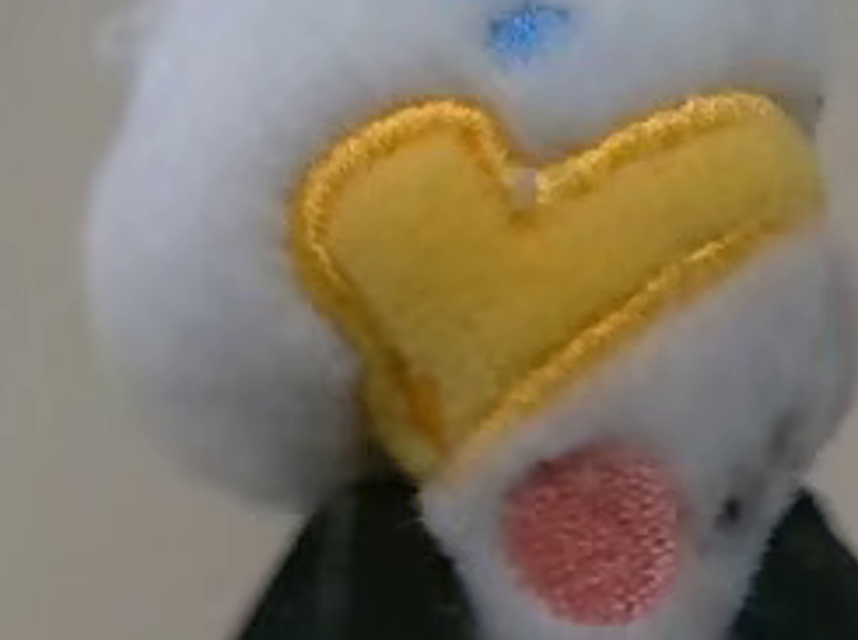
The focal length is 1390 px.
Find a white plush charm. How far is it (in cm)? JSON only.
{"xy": [460, 204], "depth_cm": 7.0}
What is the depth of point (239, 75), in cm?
7.4
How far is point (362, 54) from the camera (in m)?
0.072
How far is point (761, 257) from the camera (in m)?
0.071
